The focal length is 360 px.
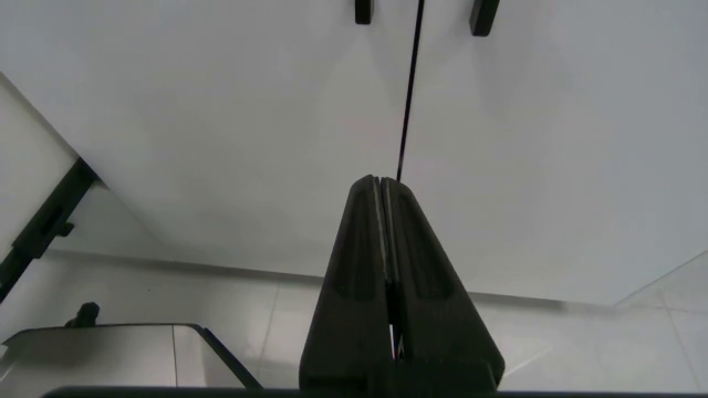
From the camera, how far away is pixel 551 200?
0.400 m

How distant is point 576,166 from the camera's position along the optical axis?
35.3 cm

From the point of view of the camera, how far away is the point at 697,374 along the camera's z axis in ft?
1.874

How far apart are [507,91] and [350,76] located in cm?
12.9

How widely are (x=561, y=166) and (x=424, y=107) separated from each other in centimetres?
15.8

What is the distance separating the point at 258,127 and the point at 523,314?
1.819ft

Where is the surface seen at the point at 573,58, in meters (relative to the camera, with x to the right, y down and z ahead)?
(0.163, -0.102, 0.263)

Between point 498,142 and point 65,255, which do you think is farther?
point 65,255

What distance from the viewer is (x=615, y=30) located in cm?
24.4

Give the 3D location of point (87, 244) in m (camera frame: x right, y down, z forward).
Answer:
(-0.469, 0.086, 0.628)

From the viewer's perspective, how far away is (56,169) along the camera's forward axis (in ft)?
1.386

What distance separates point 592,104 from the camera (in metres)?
0.294

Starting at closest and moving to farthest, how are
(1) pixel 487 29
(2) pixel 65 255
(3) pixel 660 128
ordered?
(1) pixel 487 29, (3) pixel 660 128, (2) pixel 65 255

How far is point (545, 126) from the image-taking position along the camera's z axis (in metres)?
0.318

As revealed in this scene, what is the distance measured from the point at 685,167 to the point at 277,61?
38.8 cm

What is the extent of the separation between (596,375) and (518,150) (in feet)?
1.541

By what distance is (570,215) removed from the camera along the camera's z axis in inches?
16.35

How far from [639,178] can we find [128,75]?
19.56 inches

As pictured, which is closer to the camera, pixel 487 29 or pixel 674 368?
pixel 487 29

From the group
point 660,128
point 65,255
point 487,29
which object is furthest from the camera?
point 65,255

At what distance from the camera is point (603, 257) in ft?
1.574

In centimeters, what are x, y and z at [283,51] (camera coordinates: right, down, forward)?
(-5.5, -11.5, 28.4)

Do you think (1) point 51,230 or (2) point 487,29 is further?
(1) point 51,230
